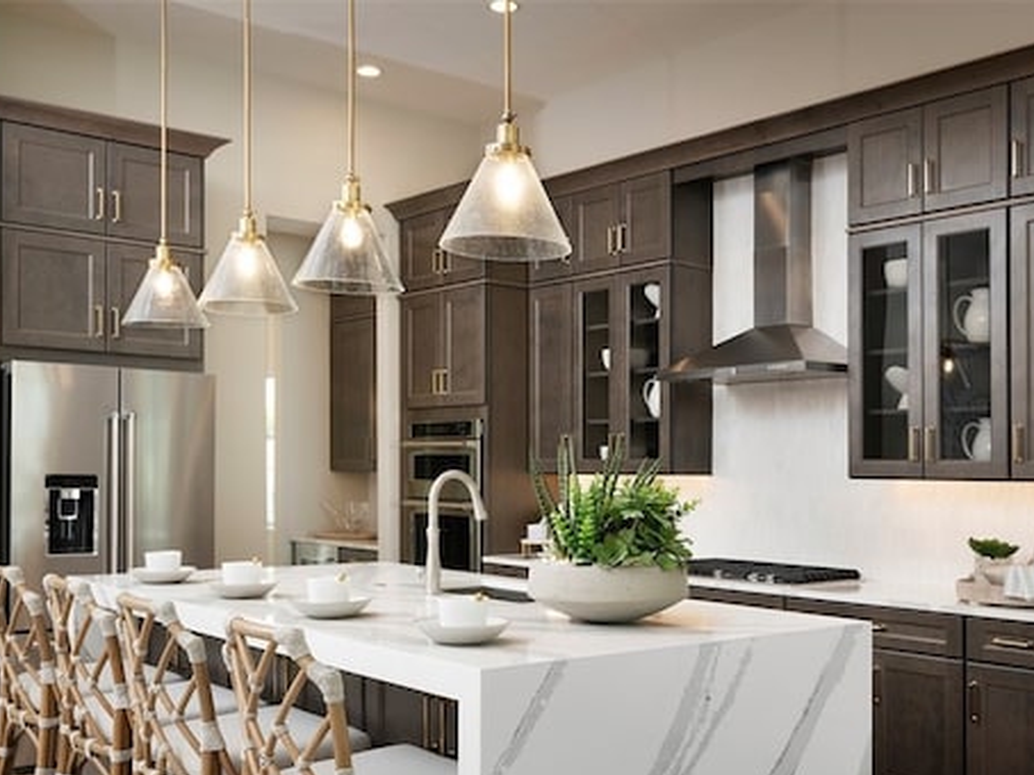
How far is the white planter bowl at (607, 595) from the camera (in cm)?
299.2
